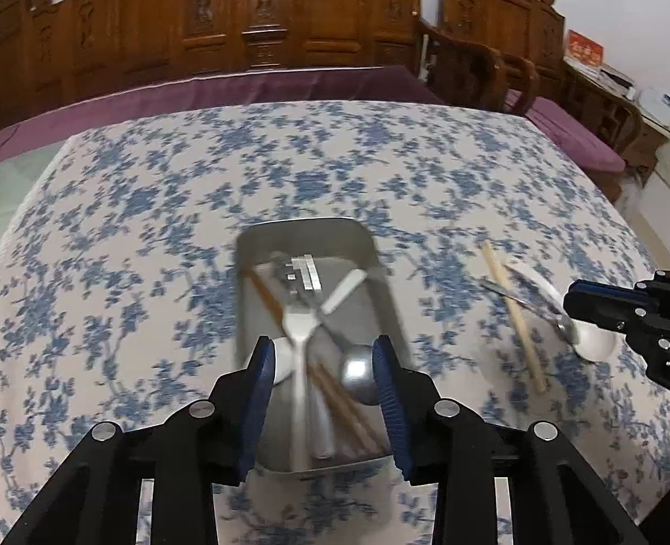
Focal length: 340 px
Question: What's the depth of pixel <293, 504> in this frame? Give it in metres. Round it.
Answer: Along the camera's viewing axis, pixel <293, 504> is 0.20 m out.

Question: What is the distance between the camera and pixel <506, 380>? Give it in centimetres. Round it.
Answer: Looking through the camera, pixel <506, 380> is about 27 cm away.

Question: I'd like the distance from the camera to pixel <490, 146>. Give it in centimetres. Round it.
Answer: The distance between the lens and pixel <490, 146> is 55 cm.

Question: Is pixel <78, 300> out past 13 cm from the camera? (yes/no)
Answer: Yes.

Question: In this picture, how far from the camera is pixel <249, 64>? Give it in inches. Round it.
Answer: Pixel <249, 64> has a depth from the camera of 40 in.

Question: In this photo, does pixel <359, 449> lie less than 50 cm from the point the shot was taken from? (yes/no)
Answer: Yes.

